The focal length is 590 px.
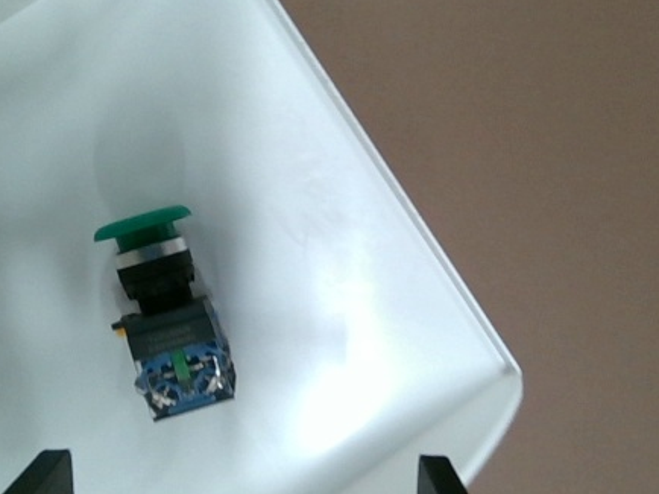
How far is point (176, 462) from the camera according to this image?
0.258m

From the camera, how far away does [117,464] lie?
0.835ft

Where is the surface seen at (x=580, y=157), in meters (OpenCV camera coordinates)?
(0.141, -0.050, 0.340)

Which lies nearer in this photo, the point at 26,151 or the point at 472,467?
the point at 472,467

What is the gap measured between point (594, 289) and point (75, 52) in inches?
11.75

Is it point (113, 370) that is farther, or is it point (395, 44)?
point (395, 44)

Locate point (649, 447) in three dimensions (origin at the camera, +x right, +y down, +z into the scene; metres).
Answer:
(0.182, 0.115, 0.345)

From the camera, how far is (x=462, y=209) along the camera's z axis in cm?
33.4

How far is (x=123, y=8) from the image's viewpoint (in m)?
0.260

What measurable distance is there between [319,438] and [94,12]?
21.7 centimetres

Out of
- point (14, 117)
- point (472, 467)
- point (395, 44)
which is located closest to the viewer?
point (472, 467)

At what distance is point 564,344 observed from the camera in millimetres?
340

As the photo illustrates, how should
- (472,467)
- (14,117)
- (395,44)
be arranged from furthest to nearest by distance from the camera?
(395,44) → (14,117) → (472,467)

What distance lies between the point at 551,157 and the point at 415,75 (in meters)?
0.090

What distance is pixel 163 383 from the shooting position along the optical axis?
222mm

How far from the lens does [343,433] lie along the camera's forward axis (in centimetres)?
26.7

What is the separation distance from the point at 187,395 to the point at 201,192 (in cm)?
9.0

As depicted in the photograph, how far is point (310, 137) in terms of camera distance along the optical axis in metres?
0.268

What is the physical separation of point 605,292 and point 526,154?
90 millimetres

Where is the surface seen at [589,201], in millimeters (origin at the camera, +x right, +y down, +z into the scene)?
(146, -26, 341)

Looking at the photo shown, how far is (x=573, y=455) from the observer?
34.1 cm

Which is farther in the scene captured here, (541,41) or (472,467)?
(541,41)

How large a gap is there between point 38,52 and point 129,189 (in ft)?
0.241
